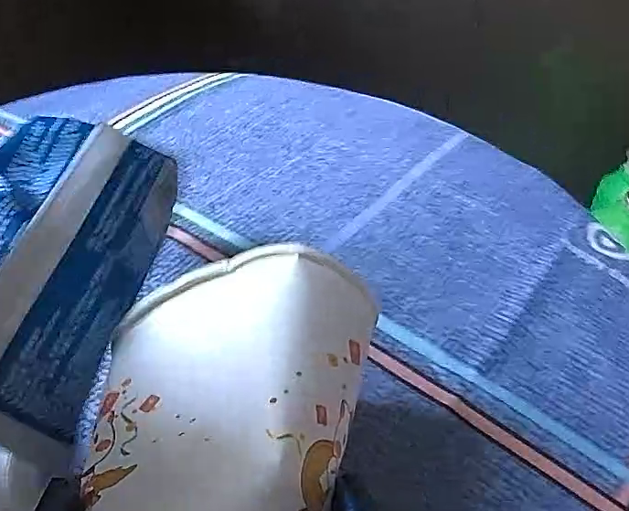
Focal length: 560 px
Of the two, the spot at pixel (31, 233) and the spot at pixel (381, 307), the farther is the spot at pixel (381, 307).
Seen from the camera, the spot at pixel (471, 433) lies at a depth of 17 centimeters.
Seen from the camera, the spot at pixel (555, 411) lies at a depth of 18 centimeters.
